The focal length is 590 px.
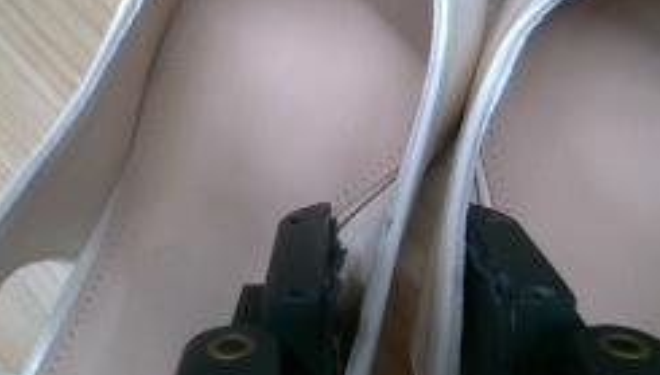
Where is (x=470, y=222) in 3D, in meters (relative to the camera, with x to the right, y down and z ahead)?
(0.024, 0.006, 0.097)

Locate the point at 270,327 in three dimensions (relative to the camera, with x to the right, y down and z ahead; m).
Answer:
(-0.008, 0.018, 0.076)

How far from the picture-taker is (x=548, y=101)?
0.124 meters

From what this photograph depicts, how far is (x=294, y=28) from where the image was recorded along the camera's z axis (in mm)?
145

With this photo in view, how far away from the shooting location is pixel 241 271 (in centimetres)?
14.3

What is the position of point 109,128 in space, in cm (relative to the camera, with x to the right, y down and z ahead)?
(-5.3, -1.4, 14.3)

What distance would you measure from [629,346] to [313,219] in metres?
0.052

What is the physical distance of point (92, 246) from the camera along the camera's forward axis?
150 mm

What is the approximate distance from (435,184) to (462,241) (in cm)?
3.1

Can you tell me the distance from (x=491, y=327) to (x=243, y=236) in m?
0.079

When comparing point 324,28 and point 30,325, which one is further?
point 30,325

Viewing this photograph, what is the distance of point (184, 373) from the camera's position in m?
0.066

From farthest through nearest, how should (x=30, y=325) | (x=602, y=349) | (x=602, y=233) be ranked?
(x=30, y=325) → (x=602, y=233) → (x=602, y=349)

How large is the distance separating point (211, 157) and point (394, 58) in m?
0.053

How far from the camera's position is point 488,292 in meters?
0.081

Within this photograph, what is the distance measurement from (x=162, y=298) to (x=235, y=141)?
1.70 inches

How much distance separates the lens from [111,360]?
143 millimetres

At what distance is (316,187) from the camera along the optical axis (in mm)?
140

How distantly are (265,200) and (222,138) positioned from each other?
0.020m

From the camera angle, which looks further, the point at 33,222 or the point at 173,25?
the point at 173,25

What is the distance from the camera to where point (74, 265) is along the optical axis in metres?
0.152

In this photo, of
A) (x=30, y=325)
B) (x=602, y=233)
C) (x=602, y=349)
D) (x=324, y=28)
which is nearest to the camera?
(x=602, y=349)

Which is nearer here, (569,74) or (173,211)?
(569,74)
